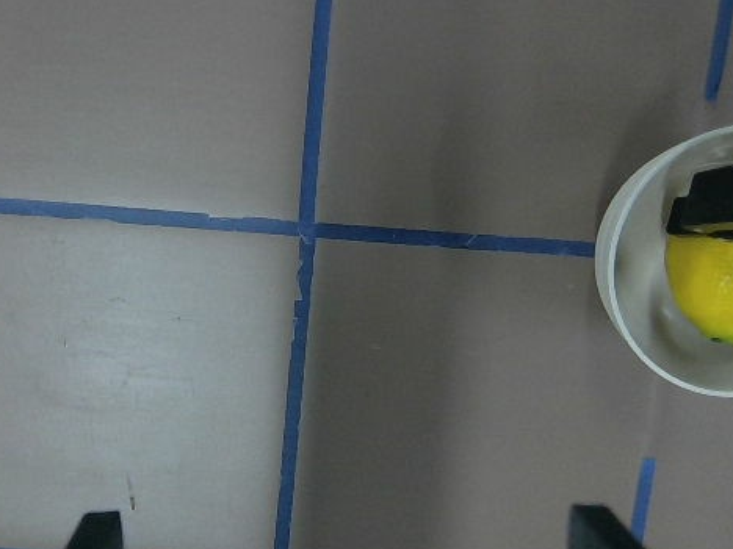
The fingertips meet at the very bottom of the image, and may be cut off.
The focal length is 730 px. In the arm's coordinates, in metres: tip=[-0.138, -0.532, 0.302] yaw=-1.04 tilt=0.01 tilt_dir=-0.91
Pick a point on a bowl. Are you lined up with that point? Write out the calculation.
Bowl: at (625, 332)
Going straight down, the gripper lands at: (303, 299)
Gap right in the image ≈ 0.171 m
Gap up in the image ≈ -0.011 m
Image right, in the arm's axes = (cos(yaw), sin(yaw)) = (cos(-1.04), sin(-1.04)) = (0.506, -0.862)
Image up, in the arm's axes = (-sin(yaw), cos(yaw)) = (0.862, 0.506)
Move = gap right * image right + gap up * image up = 0.171 * (0.506, -0.862) + (-0.011) * (0.862, 0.506) = (0.077, -0.153) m
Goal = tip + move = (-0.138, -0.532) + (0.077, -0.153) = (-0.061, -0.685) m
Length of the move = sqrt(0.077^2 + (-0.153)^2) = 0.171 m
Lined up (within 0.02 m)? 0.171 >= 0.02, so no
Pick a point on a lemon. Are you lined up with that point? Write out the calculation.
Lemon: at (725, 285)
Going straight down, the gripper lands at: (303, 299)
Gap right in the image ≈ 0.232 m
Gap up in the image ≈ 0.011 m
Image right, in the arm's axes = (cos(yaw), sin(yaw)) = (cos(-1.04), sin(-1.04)) = (0.506, -0.862)
Image up, in the arm's axes = (-sin(yaw), cos(yaw)) = (0.862, 0.506)
Move = gap right * image right + gap up * image up = 0.232 * (0.506, -0.862) + 0.011 * (0.862, 0.506) = (0.127, -0.194) m
Goal = tip + move = (-0.138, -0.532) + (0.127, -0.194) = (-0.011, -0.726) m
Length of the move = sqrt(0.127^2 + (-0.194)^2) = 0.232 m
Lined up (within 0.02 m)? 0.232 >= 0.02, so no
